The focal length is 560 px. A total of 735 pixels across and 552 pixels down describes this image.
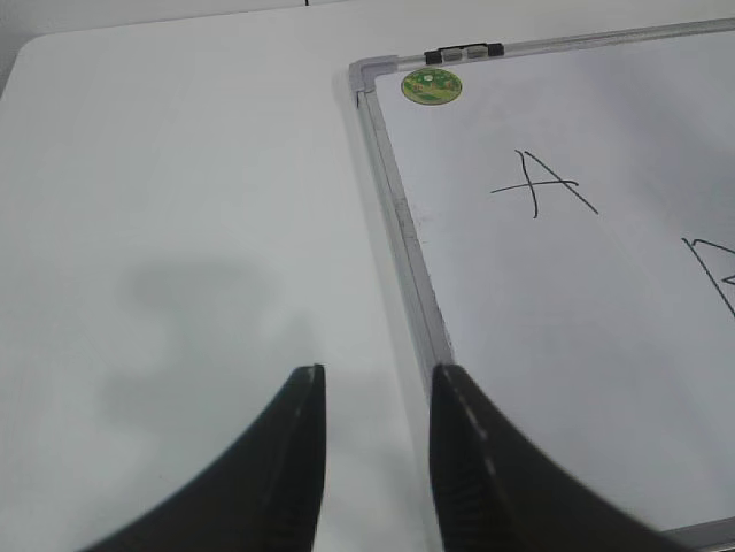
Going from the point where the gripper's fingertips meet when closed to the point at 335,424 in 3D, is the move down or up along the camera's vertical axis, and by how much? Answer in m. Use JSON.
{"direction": "down", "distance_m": 0.067}

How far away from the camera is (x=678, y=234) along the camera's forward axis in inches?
16.87

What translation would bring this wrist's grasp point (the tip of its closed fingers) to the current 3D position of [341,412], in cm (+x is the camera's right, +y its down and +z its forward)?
(-1.9, 6.0, 23.0)

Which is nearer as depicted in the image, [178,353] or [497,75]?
[178,353]

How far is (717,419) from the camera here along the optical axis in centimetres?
34.2

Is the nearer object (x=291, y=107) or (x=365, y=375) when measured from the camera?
(x=365, y=375)

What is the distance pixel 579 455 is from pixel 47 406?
12.77 inches

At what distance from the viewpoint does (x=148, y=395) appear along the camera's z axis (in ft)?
1.183

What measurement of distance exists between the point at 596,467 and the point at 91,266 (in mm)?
369

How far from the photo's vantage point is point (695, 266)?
0.411 m

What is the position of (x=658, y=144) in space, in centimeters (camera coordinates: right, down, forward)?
(25.0, -9.7, 49.0)

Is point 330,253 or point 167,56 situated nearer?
point 330,253

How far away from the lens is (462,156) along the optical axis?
48.7 centimetres

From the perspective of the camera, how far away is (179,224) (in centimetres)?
45.0

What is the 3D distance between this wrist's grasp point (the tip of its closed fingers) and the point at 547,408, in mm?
257

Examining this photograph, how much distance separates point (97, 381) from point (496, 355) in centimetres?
25.9

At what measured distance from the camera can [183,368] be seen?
372 mm

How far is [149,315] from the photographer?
0.398 m

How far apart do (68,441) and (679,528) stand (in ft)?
1.155

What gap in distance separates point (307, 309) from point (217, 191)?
144 mm

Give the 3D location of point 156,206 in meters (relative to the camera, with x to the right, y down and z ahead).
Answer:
(-0.172, -0.041, 0.462)

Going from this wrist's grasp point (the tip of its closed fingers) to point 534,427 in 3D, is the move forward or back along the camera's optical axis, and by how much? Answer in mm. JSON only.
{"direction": "forward", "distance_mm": 220}

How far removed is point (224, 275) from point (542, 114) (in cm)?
31.8

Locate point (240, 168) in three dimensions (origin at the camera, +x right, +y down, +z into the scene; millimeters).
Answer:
(-110, -77, 489)

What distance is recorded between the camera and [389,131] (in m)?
0.507
